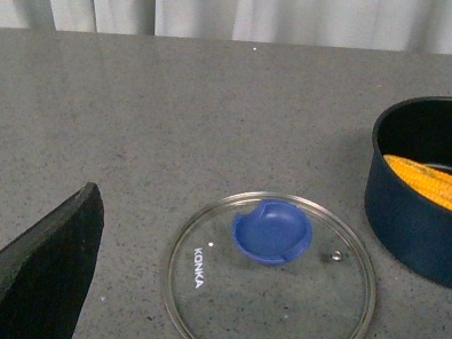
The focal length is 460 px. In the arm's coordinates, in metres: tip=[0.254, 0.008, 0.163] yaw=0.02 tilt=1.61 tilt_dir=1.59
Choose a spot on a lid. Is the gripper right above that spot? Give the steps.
Lid: at (269, 284)
Going straight down, the gripper lands: below the picture
Offset right in the picture: about 0.020 m
Offset up in the picture: about 0.168 m
Picture right, in the arm's axes = (cos(yaw), sin(yaw)) = (cos(0.02), sin(0.02)) = (1.000, 0.020)
Picture up, in the arm's axes = (-sin(yaw), cos(yaw)) = (-0.020, 1.000)
Move = offset right * picture right + offset up * picture up = 0.020 * (1.000, 0.020) + 0.168 * (-0.020, 1.000) = (0.017, 0.168) m
New position = tip + move = (0.254, 0.008) + (0.017, 0.168) = (0.271, 0.176) m
Length of the move = sqrt(0.017^2 + 0.168^2) = 0.169 m
Lined up (within 0.02 m)? 0.169 >= 0.02, so no
